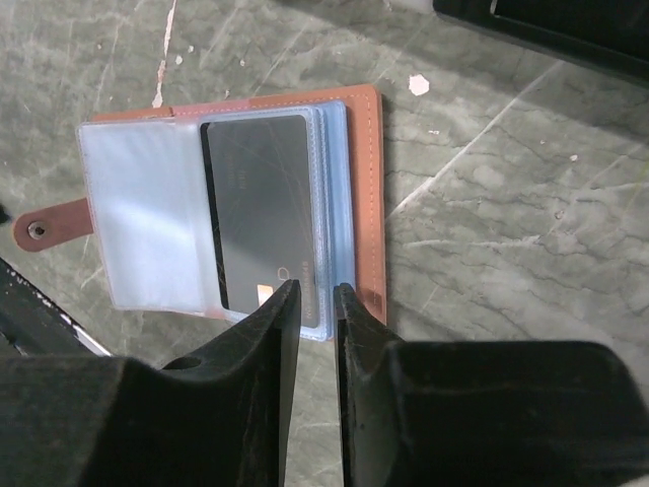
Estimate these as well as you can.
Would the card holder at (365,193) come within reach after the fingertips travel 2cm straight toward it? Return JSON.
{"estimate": false}
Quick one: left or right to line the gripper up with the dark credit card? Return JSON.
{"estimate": "left"}
